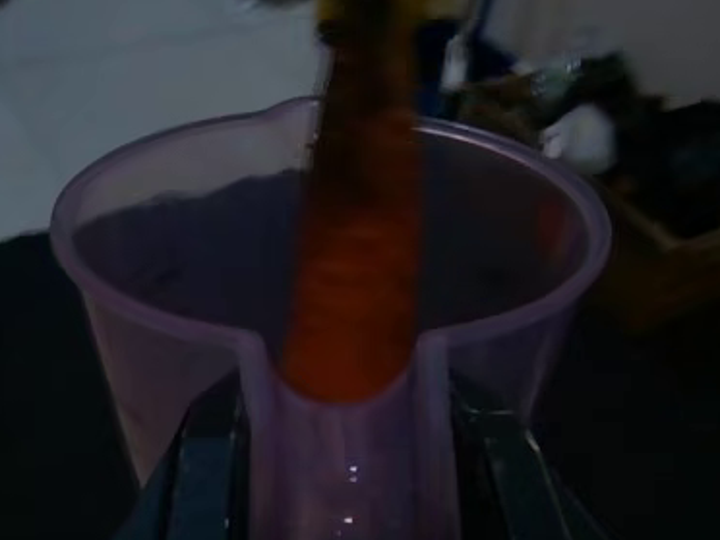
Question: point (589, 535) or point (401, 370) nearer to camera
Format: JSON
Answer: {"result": "point (589, 535)"}

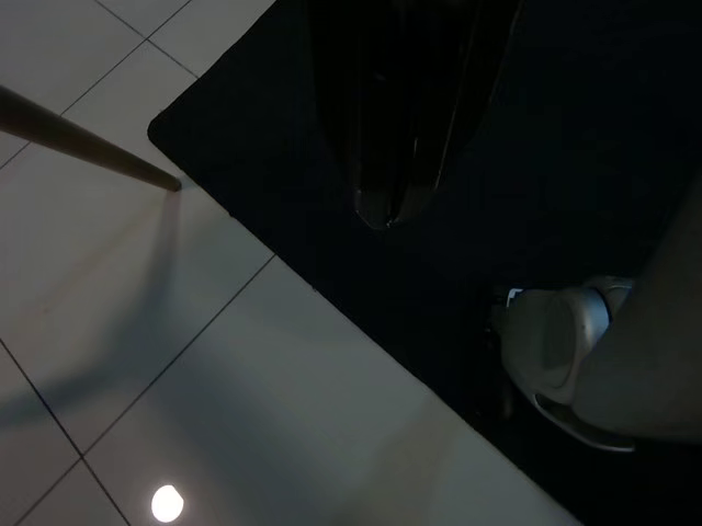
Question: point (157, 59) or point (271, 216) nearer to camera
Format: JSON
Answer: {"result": "point (271, 216)"}

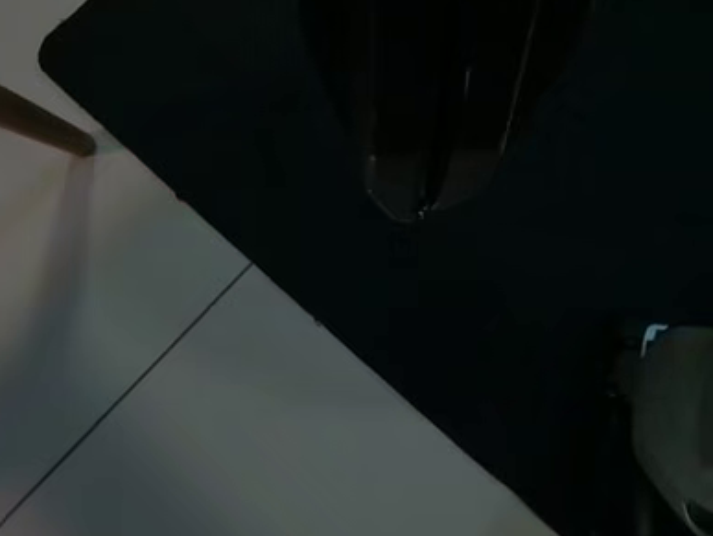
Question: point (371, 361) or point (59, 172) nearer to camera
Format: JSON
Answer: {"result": "point (371, 361)"}

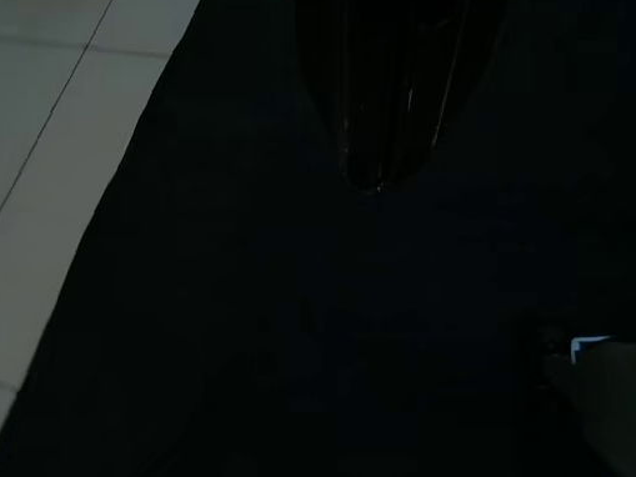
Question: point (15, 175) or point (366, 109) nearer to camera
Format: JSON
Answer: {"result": "point (366, 109)"}

